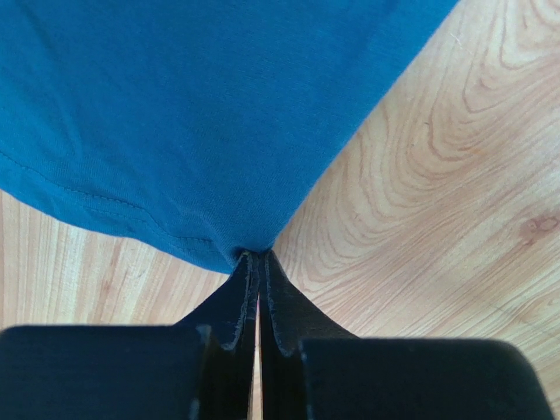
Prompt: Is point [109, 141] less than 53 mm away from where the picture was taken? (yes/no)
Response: No

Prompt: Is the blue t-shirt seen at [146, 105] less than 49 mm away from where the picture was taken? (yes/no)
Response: No

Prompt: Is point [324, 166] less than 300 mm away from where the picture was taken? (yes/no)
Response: Yes

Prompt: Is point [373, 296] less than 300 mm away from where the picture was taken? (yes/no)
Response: Yes

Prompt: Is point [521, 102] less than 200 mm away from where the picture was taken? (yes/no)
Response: Yes

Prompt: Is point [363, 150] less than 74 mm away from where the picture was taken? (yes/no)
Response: No

